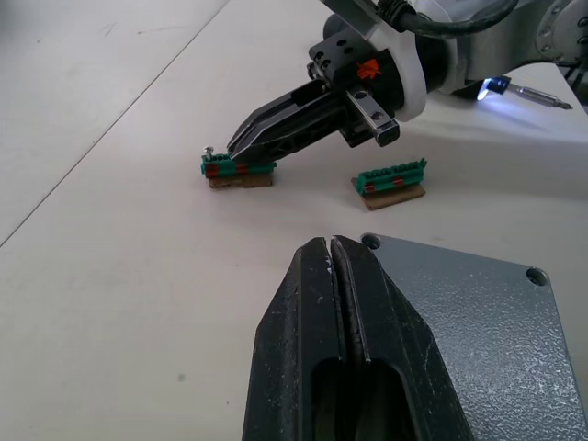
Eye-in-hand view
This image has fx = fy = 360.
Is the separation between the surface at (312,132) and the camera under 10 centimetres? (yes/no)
no
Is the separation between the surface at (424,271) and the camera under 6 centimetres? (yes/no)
no
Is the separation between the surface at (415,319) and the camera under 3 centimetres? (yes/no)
no
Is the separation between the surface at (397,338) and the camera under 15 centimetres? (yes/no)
yes
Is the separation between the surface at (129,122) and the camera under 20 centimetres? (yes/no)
no
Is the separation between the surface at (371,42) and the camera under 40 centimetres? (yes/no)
yes
